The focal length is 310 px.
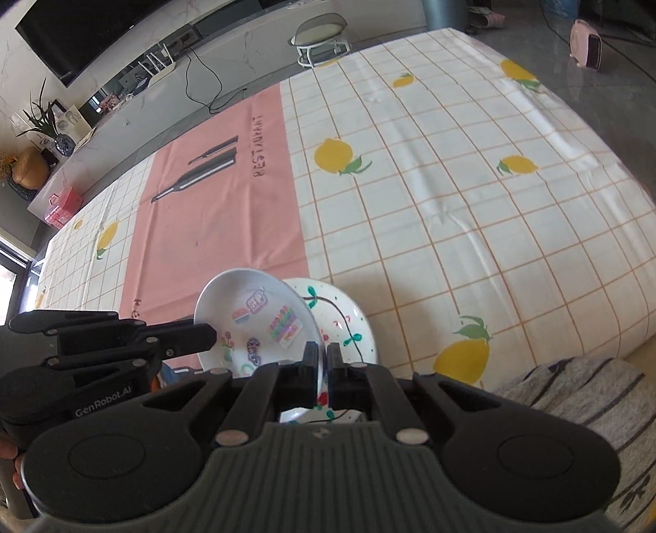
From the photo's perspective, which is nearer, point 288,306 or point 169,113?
point 288,306

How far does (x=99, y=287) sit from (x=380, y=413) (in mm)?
536

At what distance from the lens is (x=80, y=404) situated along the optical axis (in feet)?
0.30

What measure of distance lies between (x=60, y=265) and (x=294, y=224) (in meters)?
0.64

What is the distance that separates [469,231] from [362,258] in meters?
0.11

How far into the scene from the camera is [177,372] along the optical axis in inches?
11.89

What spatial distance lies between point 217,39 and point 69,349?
1844 mm

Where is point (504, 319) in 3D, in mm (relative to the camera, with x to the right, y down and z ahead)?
(150, 36, 223)

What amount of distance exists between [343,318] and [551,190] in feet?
0.84

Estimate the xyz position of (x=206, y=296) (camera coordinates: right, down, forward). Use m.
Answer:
(-0.070, 0.012, 0.175)

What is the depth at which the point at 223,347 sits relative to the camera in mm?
180

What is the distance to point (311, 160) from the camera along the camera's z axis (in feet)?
1.22

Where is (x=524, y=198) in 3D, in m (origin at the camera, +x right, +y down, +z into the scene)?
(0.204, -0.079, 0.258)

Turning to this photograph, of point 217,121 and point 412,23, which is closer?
point 217,121

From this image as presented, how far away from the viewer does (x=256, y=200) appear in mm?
372

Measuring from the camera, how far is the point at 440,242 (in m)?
0.27

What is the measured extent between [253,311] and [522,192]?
282mm

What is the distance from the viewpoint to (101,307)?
40.2 cm

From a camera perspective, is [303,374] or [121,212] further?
[121,212]

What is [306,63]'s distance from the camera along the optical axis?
123.2 cm

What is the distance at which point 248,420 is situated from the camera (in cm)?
6.2

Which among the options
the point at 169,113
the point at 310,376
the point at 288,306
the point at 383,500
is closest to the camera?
the point at 383,500

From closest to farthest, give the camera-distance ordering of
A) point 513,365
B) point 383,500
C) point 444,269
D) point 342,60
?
point 383,500 → point 513,365 → point 444,269 → point 342,60
